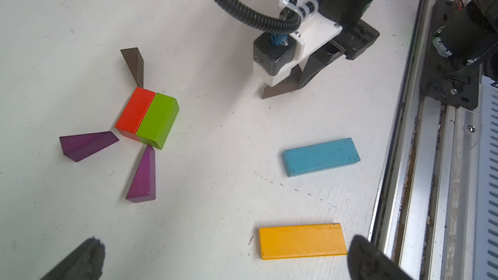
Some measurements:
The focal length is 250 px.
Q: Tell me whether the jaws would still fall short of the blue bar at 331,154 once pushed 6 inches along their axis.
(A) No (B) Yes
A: B
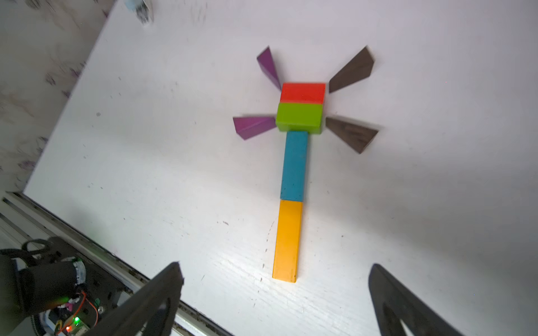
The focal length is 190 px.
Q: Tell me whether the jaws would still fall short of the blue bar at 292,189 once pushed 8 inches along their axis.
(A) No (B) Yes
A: A
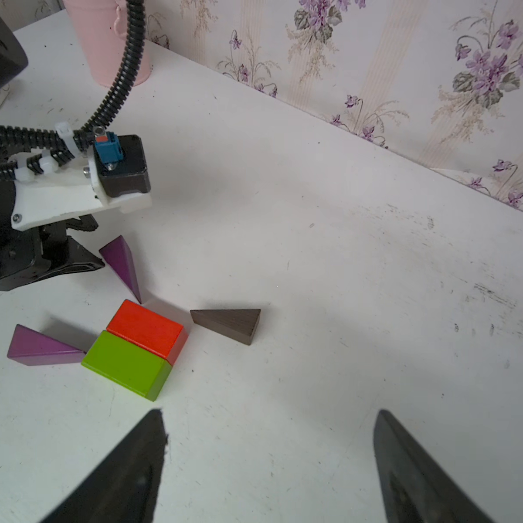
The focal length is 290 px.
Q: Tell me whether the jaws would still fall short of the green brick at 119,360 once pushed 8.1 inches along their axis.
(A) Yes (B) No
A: B
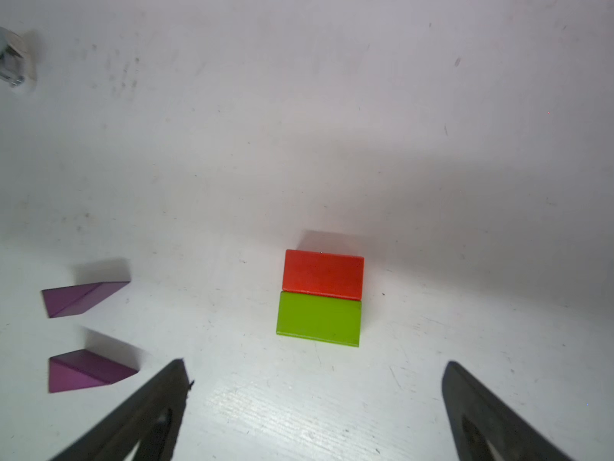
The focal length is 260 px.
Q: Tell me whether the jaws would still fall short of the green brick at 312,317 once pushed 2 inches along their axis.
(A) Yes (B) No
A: A
